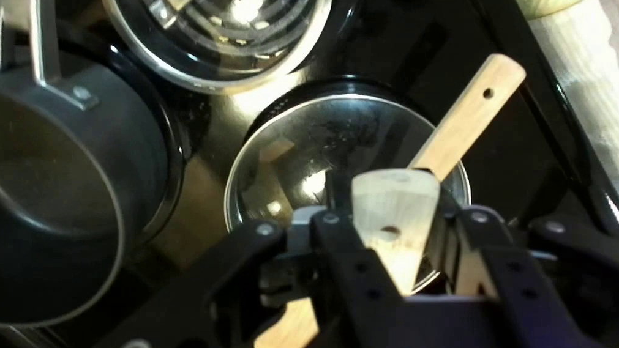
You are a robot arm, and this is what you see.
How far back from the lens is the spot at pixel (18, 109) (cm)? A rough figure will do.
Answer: 37 cm
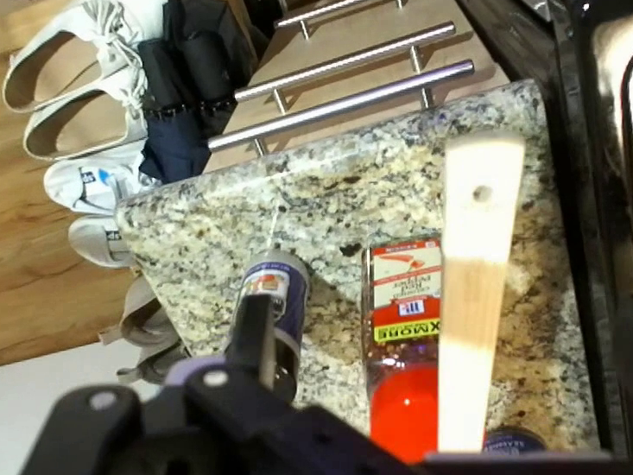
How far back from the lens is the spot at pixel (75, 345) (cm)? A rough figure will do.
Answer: 150 cm
